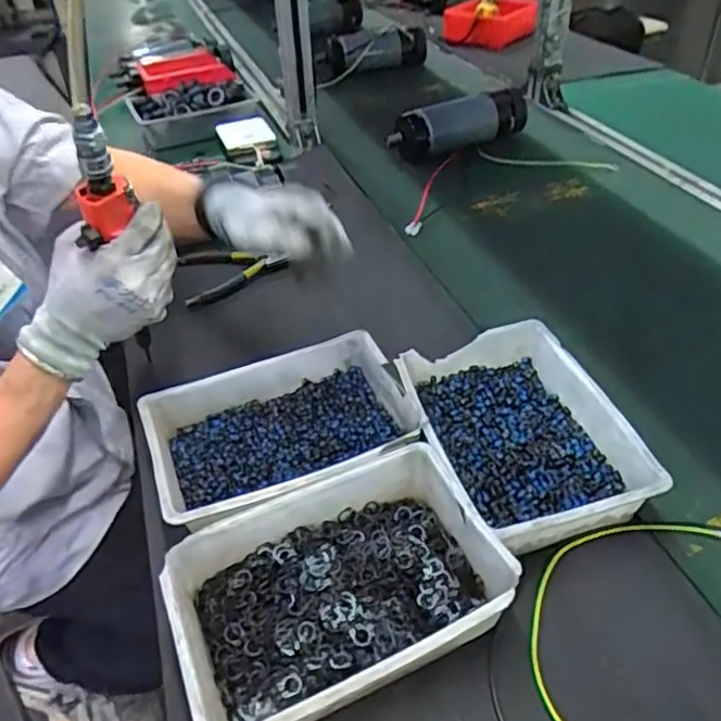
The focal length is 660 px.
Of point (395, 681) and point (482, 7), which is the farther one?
point (482, 7)

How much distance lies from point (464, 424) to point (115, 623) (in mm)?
491

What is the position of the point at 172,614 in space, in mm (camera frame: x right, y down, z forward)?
(-113, 152, 397)

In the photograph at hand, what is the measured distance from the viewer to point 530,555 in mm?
472

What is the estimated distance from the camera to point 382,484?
19.32 inches

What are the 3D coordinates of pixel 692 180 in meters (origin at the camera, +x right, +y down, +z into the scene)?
(0.466, -0.253, 0.930)

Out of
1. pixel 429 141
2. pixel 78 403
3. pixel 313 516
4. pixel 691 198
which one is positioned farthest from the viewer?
pixel 429 141

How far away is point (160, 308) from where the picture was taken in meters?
0.55

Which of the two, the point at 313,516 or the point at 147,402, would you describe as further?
the point at 147,402

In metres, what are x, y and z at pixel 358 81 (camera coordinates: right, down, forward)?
(-0.004, -0.602, 1.429)

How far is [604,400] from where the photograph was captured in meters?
0.53

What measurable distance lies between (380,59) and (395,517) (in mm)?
1240

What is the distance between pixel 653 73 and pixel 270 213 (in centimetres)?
111.2

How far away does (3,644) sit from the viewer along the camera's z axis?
0.88 m

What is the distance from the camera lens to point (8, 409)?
0.54 meters

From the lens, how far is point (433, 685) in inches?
16.01

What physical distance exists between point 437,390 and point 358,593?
0.21 metres

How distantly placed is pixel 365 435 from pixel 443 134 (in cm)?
64.8

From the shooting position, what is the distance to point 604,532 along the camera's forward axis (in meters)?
0.48

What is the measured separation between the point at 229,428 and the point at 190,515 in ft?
0.38

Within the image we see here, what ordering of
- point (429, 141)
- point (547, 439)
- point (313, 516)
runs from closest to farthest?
point (313, 516) → point (547, 439) → point (429, 141)

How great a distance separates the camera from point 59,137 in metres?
0.66
